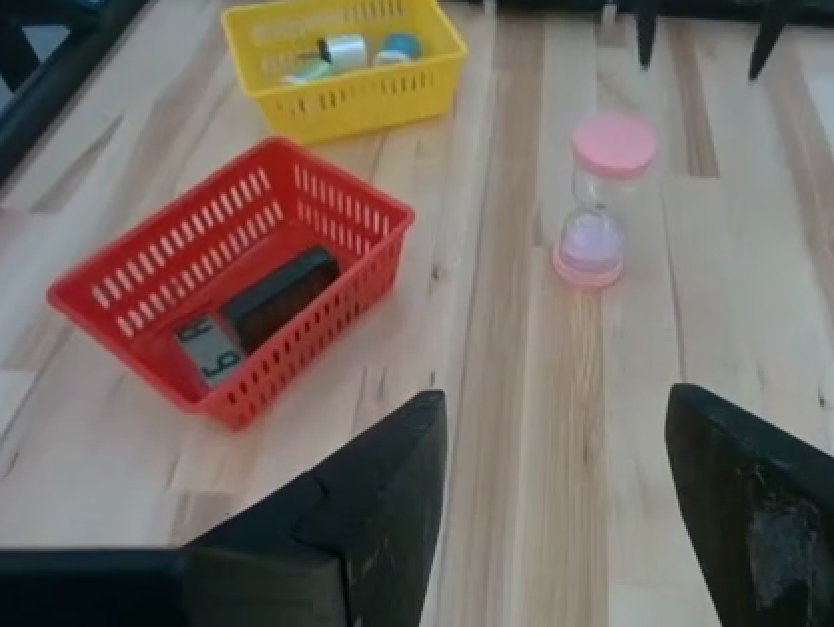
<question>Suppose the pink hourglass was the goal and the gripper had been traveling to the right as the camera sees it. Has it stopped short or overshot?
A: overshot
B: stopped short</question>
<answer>B</answer>
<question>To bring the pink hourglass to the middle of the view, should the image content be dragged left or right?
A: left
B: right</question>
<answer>A</answer>
